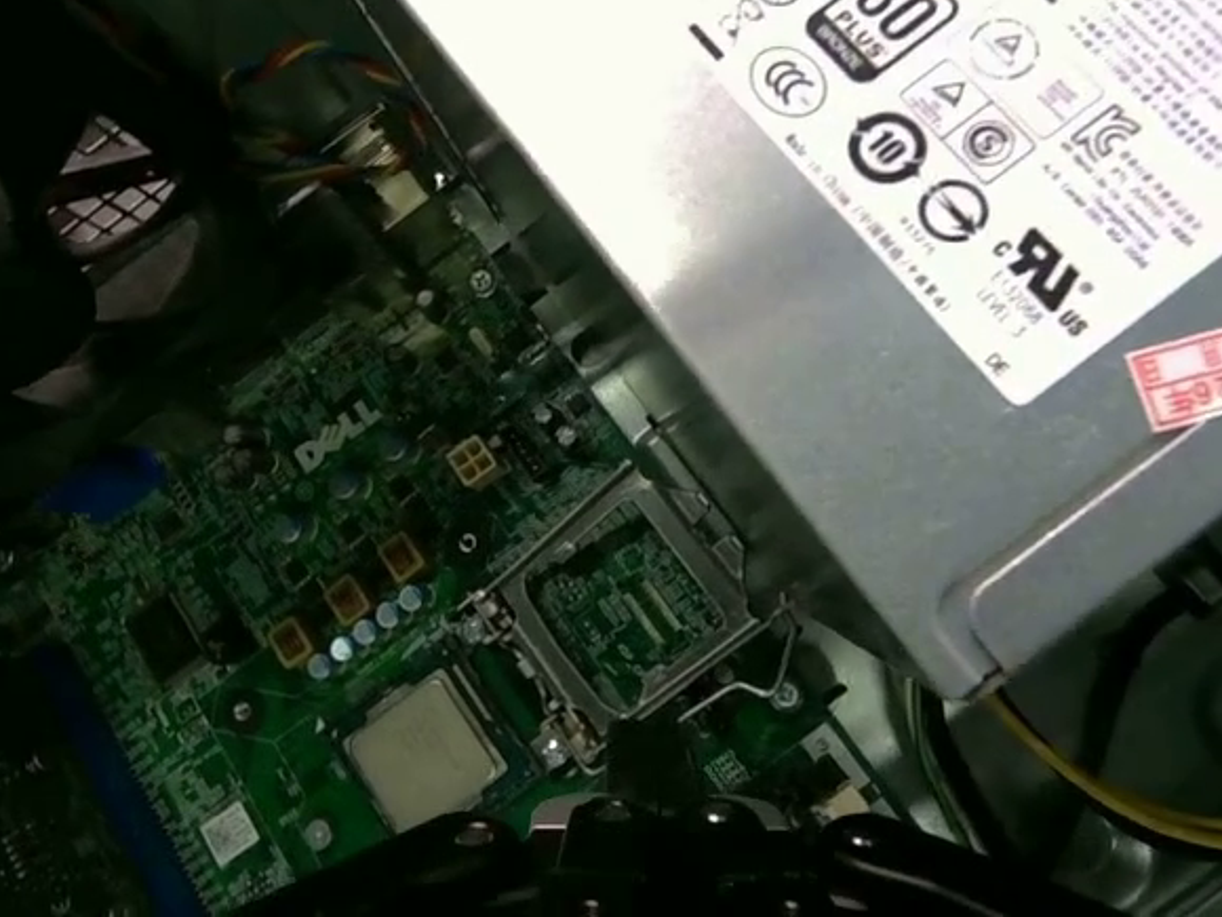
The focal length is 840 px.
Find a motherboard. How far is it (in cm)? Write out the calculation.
Pixel: (384, 610)
Edge pixels: (173, 847), (694, 489)
Apparent size = √((694 - 173)² + (847 - 489)²) = 632 px
Real size ≈ 16.4 cm
Depth = focal length · real size / apparent size = 840 · 16.4 / 632 = 21.8 cm
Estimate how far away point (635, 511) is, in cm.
21.3
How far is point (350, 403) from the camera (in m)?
0.229
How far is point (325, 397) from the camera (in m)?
0.230
